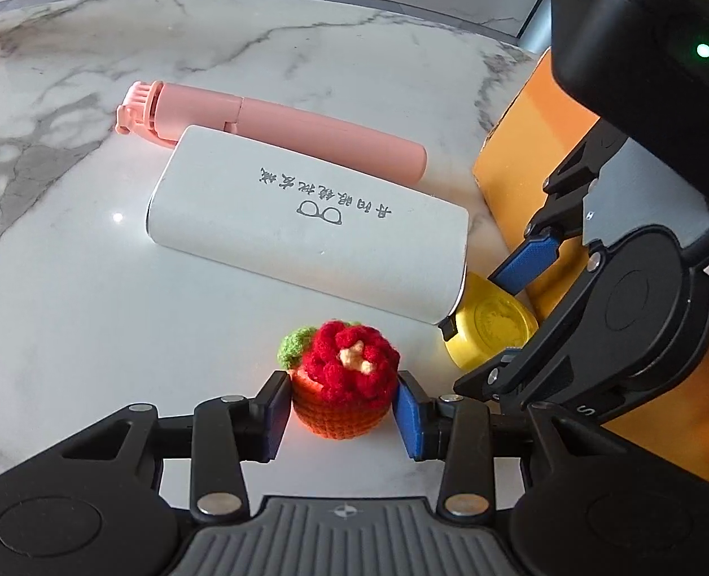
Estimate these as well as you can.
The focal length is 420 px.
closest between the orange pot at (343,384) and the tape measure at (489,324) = the orange pot
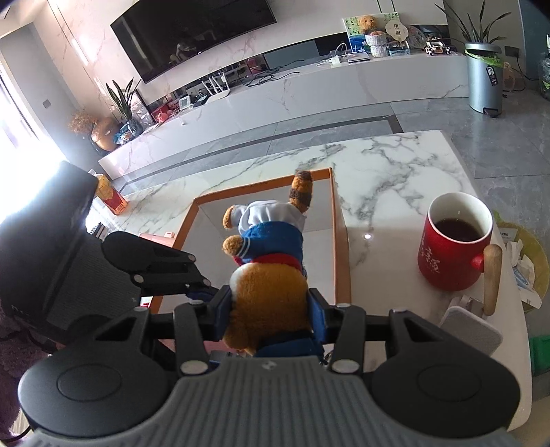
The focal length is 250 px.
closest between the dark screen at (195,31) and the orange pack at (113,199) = the orange pack
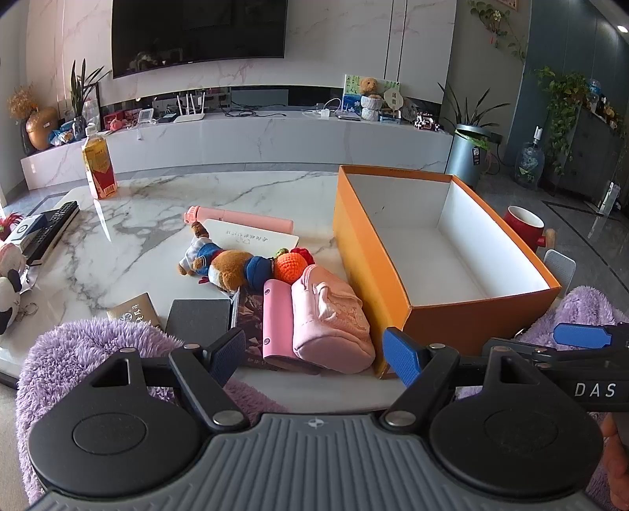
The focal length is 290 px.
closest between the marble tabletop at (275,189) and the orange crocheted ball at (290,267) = the orange crocheted ball
